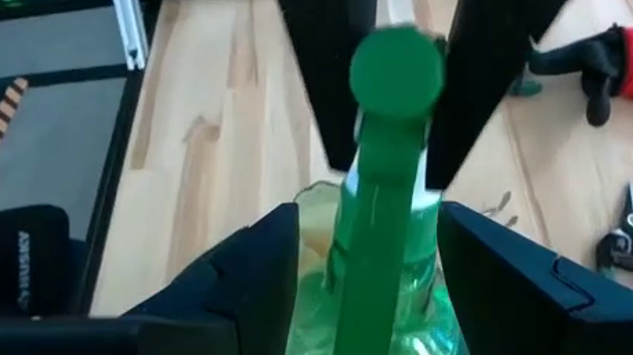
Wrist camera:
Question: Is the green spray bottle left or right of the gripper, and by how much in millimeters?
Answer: Left: 3 mm

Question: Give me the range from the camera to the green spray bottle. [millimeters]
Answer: Approximately 83 mm

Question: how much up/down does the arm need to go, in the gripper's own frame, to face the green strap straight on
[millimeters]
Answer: Up: 43 mm

